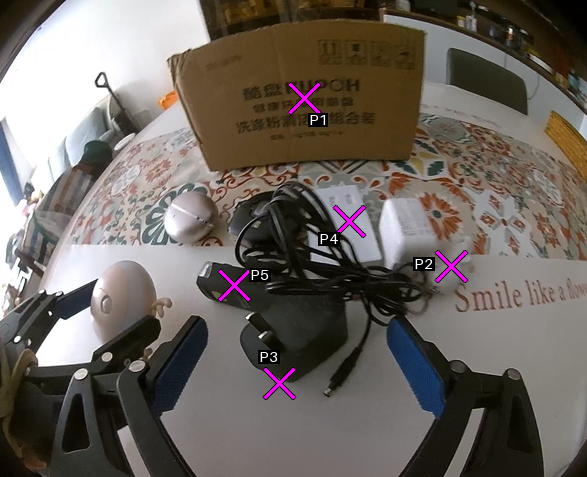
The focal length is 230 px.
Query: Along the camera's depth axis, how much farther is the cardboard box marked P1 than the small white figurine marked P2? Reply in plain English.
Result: I'd say 51 mm.
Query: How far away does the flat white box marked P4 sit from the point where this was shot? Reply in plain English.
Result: Roughly 168 mm from the viewpoint.
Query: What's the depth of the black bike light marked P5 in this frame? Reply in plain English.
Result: The depth is 139 mm.
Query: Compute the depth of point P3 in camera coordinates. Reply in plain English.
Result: The camera is 124 mm from point P3.
